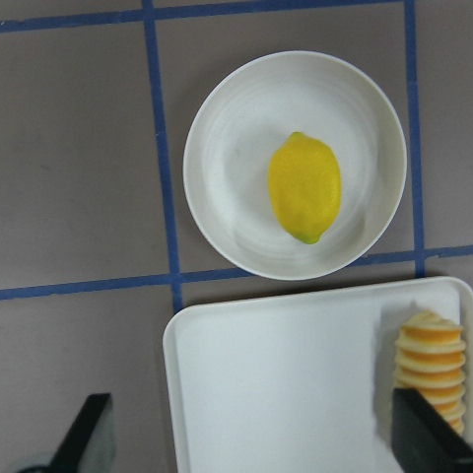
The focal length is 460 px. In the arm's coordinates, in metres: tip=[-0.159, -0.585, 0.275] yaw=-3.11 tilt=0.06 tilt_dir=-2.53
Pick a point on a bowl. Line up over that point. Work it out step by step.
Bowl: at (310, 93)
Spot straight below the gripper: (214, 274)
Offset right in the image ≈ 0.091 m
Offset up in the image ≈ 0.165 m
Image right, in the arm's axes = (cos(yaw), sin(yaw)) = (cos(-3.11), sin(-3.11)) = (-1.000, -0.032)
Image up, in the arm's axes = (-sin(yaw), cos(yaw)) = (0.032, -1.000)
Move = offset right × image right + offset up × image up = 0.091 × (-1.000, -0.032) + 0.165 × (0.032, -1.000) = (-0.086, -0.168) m
Goal = tip + move = (-0.159, -0.585) + (-0.086, -0.168) = (-0.245, -0.753) m
Distance to move = √((-0.086)² + (-0.168)²) = 0.189 m
Already lined up (within 0.02 m)? 0.189 ≥ 0.02, so no
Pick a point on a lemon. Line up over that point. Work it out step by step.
Lemon: at (304, 174)
Spot straight below the gripper: (214, 274)
Offset right in the image ≈ 0.073 m
Offset up in the image ≈ 0.090 m
Image right, in the arm's axes = (cos(yaw), sin(yaw)) = (cos(-3.11), sin(-3.11)) = (-1.000, -0.032)
Image up, in the arm's axes = (-sin(yaw), cos(yaw)) = (0.032, -1.000)
Move = offset right × image right + offset up × image up = 0.073 × (-1.000, -0.032) + 0.090 × (0.032, -1.000) = (-0.070, -0.092) m
Goal = tip + move = (-0.159, -0.585) + (-0.070, -0.092) = (-0.229, -0.677) m
Distance to move = √((-0.070)² + (-0.092)²) = 0.116 m
Already lined up (within 0.02 m)? 0.116 ≥ 0.02, so no
